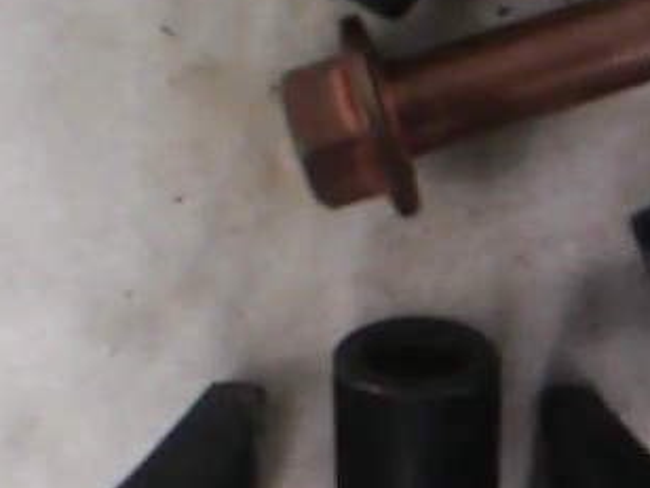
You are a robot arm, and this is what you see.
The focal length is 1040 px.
(1) Taking depth into account, what's the distance between the spot at pixel (513,195) and the spot at pixel (564,404)? [centimetres] Round it.
Solution: 2 cm
(2) Checking: how far is the spot at pixel (328,20) from my camera right now?
[A] 2 cm
[B] 11 cm
[C] 5 cm
[D] 22 cm
Solution: [B] 11 cm
(3) Please estimate how far the spot at pixel (619,362) lies from the spot at pixel (393,89).
[A] 4 cm
[B] 15 cm
[C] 8 cm
Solution: [A] 4 cm
